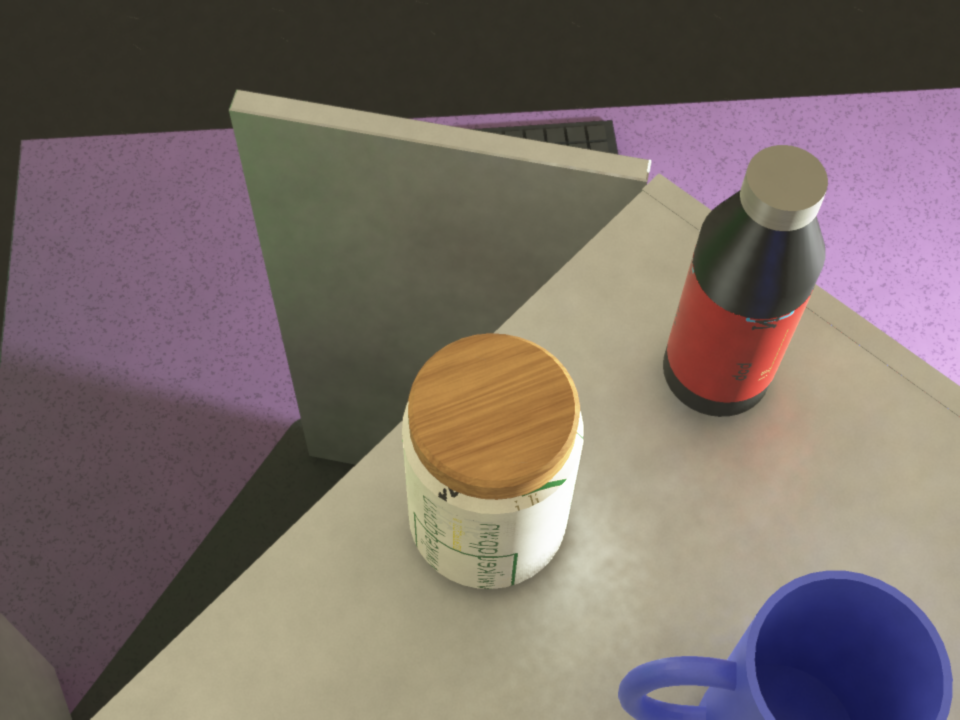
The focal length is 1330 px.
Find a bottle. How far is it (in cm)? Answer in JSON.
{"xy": [748, 284], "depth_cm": 51.6}
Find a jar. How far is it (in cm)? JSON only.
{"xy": [491, 459], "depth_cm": 47.7}
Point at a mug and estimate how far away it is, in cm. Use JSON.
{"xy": [813, 660], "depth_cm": 53.6}
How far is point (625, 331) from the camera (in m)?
0.631
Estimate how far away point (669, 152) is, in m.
1.230
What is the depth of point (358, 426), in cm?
100.6
